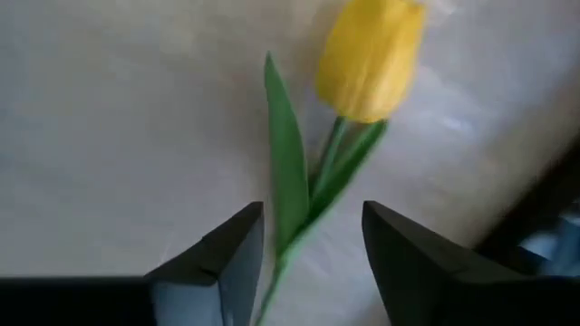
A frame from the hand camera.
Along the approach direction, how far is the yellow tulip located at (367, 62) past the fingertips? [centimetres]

around 1.6 centimetres

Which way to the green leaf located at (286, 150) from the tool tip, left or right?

left

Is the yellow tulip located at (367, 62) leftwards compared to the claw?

no

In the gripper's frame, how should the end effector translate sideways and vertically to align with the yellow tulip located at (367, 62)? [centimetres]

right by 1.8 centimetres, then up by 5.3 centimetres

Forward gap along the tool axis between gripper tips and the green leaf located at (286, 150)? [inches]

around 1.7 inches

